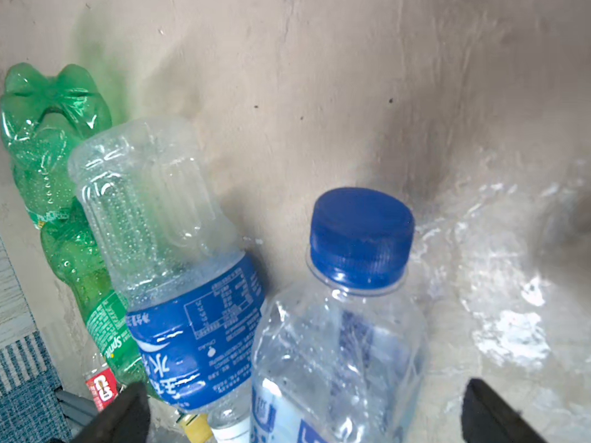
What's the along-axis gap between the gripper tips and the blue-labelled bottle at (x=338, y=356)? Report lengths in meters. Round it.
Still 0.02 m.
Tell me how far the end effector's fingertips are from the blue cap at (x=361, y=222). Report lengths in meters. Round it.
About 0.05 m.
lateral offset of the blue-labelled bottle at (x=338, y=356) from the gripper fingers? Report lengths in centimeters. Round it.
I'd say 1 cm right.
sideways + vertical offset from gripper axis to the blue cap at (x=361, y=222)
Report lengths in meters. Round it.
Shift 0.02 m right and 0.03 m up.
